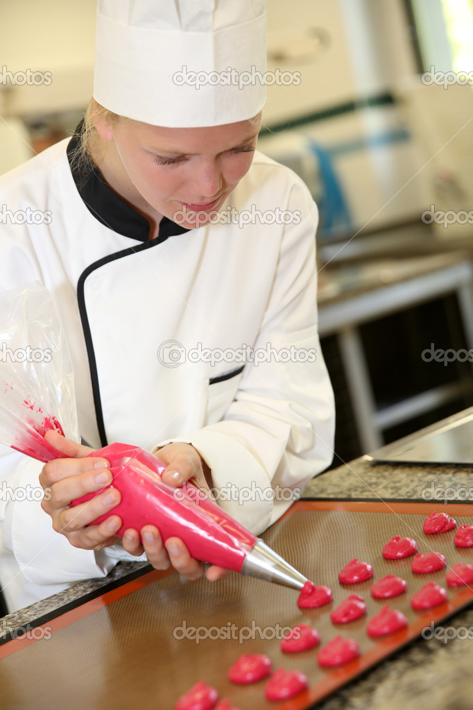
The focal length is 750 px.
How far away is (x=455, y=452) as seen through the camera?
3.71 ft

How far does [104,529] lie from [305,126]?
3.22 metres

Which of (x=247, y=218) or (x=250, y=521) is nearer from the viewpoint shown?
(x=250, y=521)

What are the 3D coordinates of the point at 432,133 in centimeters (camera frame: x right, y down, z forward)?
(88, -100, 338)

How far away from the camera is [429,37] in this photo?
353 cm

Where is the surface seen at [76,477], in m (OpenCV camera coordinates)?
(-0.18, 0.14, 0.85)

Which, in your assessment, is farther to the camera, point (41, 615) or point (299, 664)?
point (41, 615)

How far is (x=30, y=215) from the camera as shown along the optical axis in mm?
1088

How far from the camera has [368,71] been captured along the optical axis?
3633mm

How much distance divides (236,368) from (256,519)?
10.7 inches

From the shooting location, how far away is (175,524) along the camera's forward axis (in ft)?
2.68

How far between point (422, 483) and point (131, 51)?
708 millimetres

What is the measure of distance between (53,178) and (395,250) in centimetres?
260

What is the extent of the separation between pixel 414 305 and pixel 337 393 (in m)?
0.51

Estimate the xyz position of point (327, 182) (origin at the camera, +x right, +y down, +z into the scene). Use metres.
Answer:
(0.43, -0.81, 3.53)

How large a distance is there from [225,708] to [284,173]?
2.93 feet

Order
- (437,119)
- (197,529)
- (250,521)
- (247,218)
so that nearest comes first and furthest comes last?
(197,529) < (250,521) < (247,218) < (437,119)

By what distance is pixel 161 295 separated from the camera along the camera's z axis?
1.13 metres

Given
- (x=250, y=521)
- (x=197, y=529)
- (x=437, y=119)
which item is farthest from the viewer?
(x=437, y=119)

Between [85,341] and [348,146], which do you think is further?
[348,146]

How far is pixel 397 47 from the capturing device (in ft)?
11.8

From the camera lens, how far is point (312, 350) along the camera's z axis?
1239 mm

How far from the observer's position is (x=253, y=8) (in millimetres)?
995
